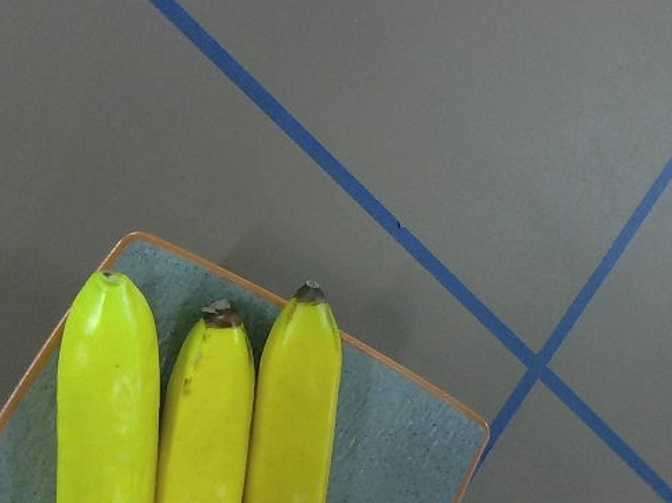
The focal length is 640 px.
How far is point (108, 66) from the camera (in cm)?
33.0
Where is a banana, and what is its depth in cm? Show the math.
Location: (108, 358)
Edges: (57, 419), (158, 422)
Span in pixels = √((158 − 57)² + (422 − 419)²) = 101 px
Real span ≈ 3.8 cm
Depth = focal length × real span / span in pixels = 640 × 3.8 / 101 = 24.1 cm
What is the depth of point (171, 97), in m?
0.34
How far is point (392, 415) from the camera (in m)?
0.32
